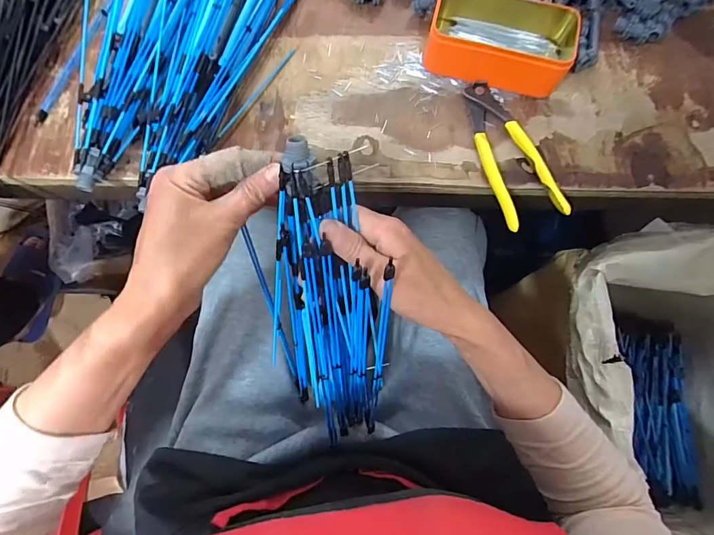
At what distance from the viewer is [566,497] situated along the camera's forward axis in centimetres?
35.1

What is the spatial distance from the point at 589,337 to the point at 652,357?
36.3 centimetres

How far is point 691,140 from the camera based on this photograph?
16.51 inches

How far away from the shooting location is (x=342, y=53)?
1.450 ft

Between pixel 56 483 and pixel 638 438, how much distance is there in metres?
0.783

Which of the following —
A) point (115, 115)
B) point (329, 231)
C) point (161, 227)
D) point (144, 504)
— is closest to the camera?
point (161, 227)

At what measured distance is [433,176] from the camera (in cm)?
40.8

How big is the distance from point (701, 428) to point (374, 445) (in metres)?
0.581

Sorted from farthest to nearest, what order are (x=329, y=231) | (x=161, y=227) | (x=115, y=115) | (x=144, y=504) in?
(x=144, y=504) > (x=115, y=115) > (x=329, y=231) > (x=161, y=227)

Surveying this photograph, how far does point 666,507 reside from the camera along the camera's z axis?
0.660 meters

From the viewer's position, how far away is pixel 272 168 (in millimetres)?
281

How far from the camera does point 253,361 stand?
0.445 meters

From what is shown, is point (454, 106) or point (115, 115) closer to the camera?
point (115, 115)

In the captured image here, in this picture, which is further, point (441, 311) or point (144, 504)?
point (144, 504)

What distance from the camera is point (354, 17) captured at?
0.455 meters

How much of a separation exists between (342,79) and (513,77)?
0.178m

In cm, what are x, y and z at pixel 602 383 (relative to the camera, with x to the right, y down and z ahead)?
(24.7, 11.7, 41.2)

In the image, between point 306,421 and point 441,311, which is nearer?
point 441,311

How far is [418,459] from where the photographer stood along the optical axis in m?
0.418

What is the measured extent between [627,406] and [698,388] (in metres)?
0.408

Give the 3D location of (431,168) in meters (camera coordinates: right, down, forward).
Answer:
(0.074, -0.100, 0.411)

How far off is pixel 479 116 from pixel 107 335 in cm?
38.6

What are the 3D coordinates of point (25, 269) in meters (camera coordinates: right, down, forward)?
(-0.731, 0.004, 0.902)
